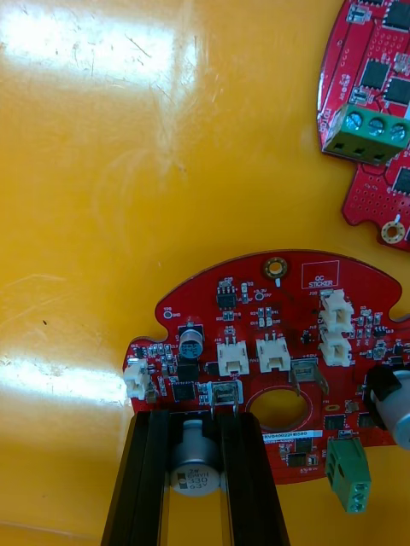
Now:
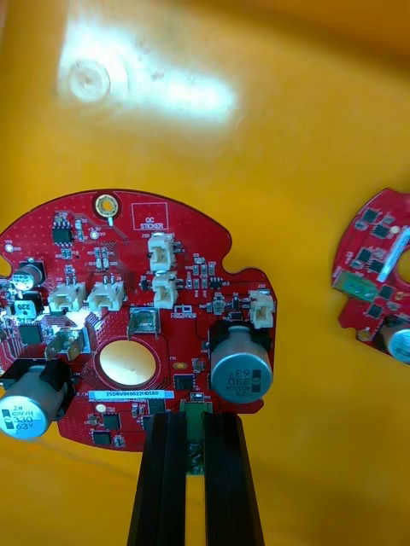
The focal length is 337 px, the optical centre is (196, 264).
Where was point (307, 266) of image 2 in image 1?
[269, 122]
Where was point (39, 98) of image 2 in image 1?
out of view
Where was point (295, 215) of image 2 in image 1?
[230, 20]
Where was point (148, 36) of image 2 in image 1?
out of view
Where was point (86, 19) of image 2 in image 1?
out of view
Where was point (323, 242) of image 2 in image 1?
[292, 68]
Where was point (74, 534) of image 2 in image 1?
out of view
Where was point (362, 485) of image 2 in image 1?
out of view
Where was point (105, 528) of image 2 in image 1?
out of view
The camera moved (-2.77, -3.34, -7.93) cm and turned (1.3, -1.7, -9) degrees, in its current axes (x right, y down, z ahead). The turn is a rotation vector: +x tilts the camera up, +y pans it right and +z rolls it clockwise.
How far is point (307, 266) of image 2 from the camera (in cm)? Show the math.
Match in image 1: (269, 122)
Lens distortion: small
With the camera's turn undone = (269, 122) rotated by (-1.3, 1.7, 9) degrees = (300, 144)
Parallax in y = 144 − 266 = -122 px
Pixels from centre = 144 − 264 = -120 px
Depth = (focal length × move down − pixels from centre × move ahead) / parallax = (337 × (-3.34) − (-120) × (-7.93)) / (-122) = (-1125.58 − 951.6) / (-122) = -2077.18 / (-122) = 17.0 cm
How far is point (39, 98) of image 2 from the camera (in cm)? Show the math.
Match in image 1: out of view, so can't triangulate
Depth by eye ≈ 16.2 cm
